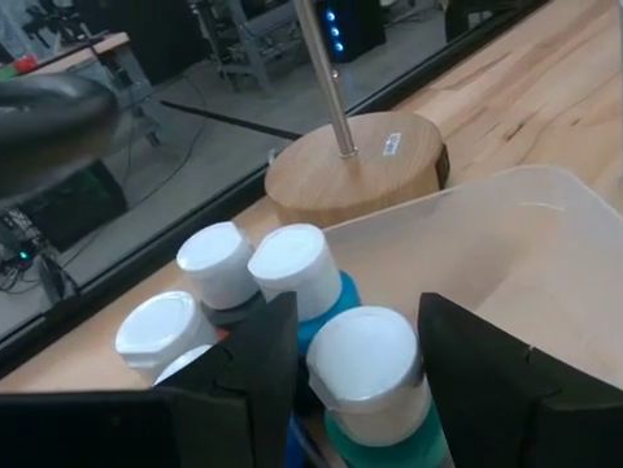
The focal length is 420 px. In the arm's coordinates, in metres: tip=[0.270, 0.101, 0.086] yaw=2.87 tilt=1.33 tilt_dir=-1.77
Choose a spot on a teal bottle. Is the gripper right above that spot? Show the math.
Teal bottle: pixel (366, 377)
Where the gripper would land: (370, 311)
Gap right in the picture: about -0.002 m
Gap up in the picture: about -0.020 m
Picture right, in the arm's axes = (cos(yaw), sin(yaw)) = (cos(2.87), sin(2.87)) = (-0.963, 0.268)
Picture up, in the arm's axes = (-sin(yaw), cos(yaw)) = (-0.268, -0.963)
Move = gap right * picture right + gap up * picture up = -0.002 * (-0.963, 0.268) + (-0.020) * (-0.268, -0.963) = (0.007, 0.019) m
Goal = tip + move = (0.270, 0.101) + (0.007, 0.019) = (0.277, 0.120) m
Distance to move = sqrt(0.007^2 + 0.019^2) = 0.02025 m
Lined up (within 0.02 m)? 0.02025 >= 0.02, so no
